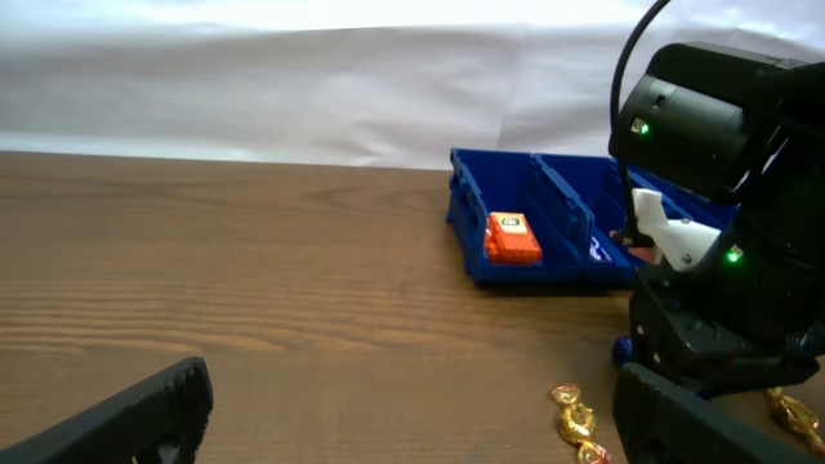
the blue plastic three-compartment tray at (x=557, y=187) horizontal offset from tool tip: Right 13 centimetres.
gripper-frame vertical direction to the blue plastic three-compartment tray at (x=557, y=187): Down.
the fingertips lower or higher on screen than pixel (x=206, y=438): Higher.
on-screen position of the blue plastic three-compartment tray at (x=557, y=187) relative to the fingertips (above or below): Above.
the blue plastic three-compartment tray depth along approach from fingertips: 33 centimetres.
